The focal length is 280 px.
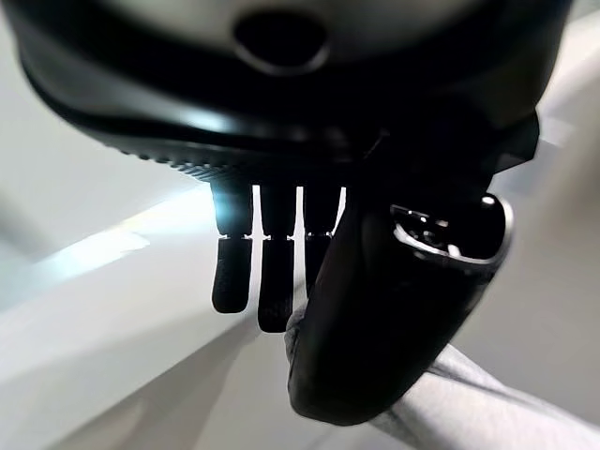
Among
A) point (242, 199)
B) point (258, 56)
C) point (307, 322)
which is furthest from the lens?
point (242, 199)

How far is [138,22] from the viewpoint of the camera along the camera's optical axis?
42 mm

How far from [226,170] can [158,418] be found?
129 mm

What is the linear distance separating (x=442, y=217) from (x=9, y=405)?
0.612 feet

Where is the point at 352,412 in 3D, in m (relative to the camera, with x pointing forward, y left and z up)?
(0.081, -0.011, -0.050)

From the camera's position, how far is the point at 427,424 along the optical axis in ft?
0.324

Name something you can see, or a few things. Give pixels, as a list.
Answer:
- cloth (468, 404)

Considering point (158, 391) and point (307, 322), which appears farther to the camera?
point (158, 391)

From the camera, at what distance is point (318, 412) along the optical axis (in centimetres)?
8.4

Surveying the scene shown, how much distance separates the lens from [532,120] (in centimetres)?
6.4

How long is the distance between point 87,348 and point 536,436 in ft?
0.615

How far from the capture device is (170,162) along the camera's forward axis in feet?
0.227

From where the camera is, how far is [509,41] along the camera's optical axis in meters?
0.045

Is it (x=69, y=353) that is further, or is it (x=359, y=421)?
(x=69, y=353)

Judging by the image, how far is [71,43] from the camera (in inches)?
1.67

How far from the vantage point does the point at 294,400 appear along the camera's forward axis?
89 millimetres

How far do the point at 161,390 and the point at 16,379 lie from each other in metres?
0.065

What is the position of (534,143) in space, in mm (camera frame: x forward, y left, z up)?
(70, -54, 22)
